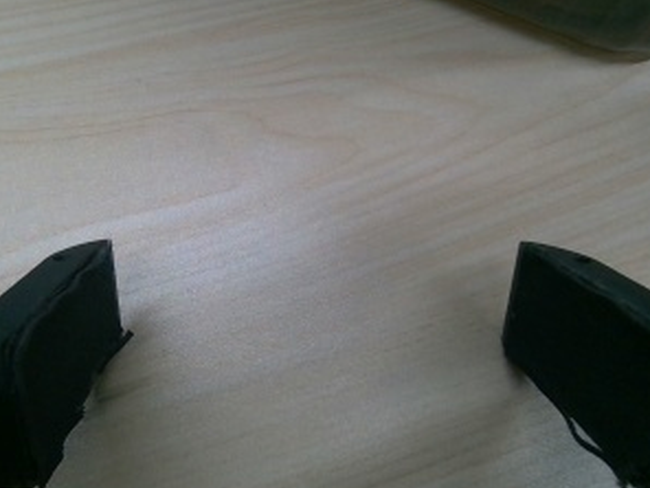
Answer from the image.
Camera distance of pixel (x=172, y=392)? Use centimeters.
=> about 9 cm
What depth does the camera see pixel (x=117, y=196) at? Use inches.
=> about 5 in
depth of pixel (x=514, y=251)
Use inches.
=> about 5 in
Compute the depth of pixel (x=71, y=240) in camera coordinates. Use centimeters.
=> about 11 cm
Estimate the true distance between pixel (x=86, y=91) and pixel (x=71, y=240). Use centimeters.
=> about 5 cm
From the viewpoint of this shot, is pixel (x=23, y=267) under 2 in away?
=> no
